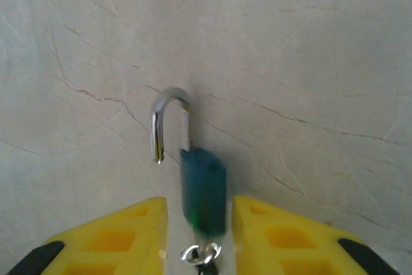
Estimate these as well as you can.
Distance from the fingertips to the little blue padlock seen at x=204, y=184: 1.0 cm.
